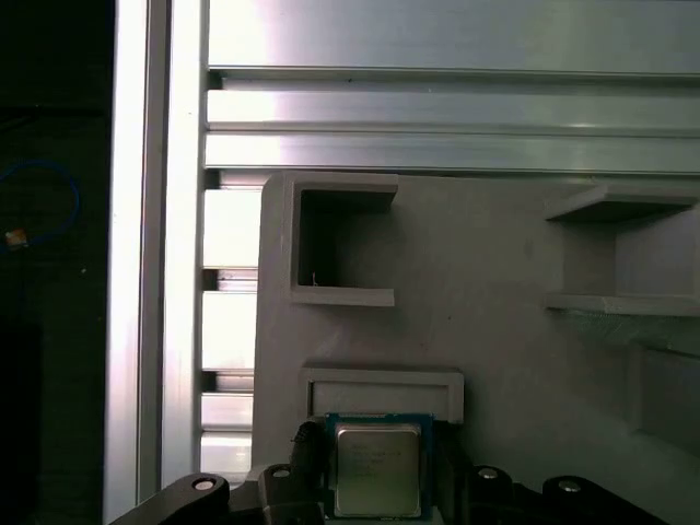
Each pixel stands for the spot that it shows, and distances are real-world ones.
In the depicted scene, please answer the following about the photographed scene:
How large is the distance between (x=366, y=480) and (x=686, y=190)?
13.4cm

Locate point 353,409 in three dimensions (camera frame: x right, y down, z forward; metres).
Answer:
(0.002, 0.050, 0.153)

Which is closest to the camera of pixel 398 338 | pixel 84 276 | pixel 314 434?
pixel 314 434

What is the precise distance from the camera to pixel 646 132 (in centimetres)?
17.2

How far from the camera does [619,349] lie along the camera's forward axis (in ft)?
0.534

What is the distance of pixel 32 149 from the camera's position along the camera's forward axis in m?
1.037

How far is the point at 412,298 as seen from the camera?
0.164 metres

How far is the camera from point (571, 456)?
16.2 cm

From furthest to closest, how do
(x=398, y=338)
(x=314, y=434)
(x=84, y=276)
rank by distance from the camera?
(x=84, y=276) → (x=398, y=338) → (x=314, y=434)

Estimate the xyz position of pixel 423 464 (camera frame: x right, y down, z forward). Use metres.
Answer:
(0.025, 0.064, 0.142)

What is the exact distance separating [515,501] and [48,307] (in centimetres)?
119.2

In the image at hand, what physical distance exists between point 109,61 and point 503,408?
1213mm

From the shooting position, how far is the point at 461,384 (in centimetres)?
15.2

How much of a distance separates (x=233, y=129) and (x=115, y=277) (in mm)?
75

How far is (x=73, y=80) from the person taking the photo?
1038 millimetres

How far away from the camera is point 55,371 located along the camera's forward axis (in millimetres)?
1016

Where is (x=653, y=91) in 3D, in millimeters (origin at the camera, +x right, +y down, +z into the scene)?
(124, -72, 174)

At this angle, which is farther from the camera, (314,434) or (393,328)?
(393,328)

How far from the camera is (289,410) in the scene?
0.534ft

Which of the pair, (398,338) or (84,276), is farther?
(84,276)

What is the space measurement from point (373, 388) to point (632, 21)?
17.8 centimetres

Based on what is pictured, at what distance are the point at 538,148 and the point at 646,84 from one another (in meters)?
0.052

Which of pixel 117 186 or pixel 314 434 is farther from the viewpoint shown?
pixel 117 186
